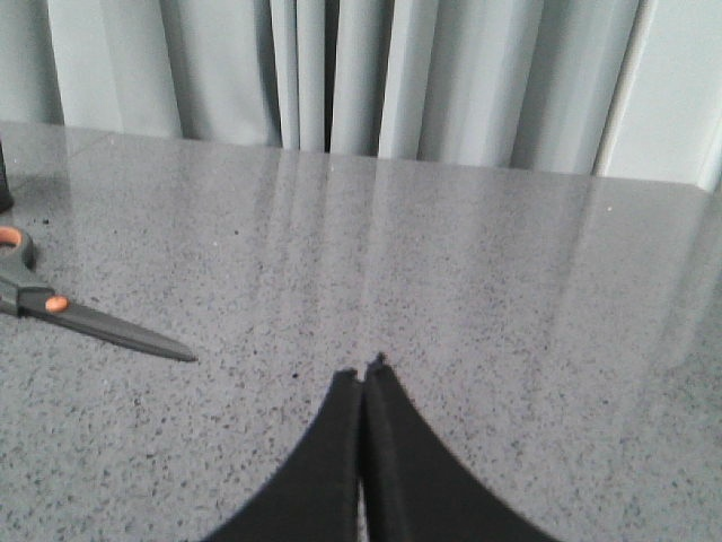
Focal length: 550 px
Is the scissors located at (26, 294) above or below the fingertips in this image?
above
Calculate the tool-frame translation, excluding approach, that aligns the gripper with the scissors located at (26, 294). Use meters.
0.173 m left / 0.047 m down
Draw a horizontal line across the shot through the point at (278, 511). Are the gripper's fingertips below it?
no
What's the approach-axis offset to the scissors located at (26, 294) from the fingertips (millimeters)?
~167 mm
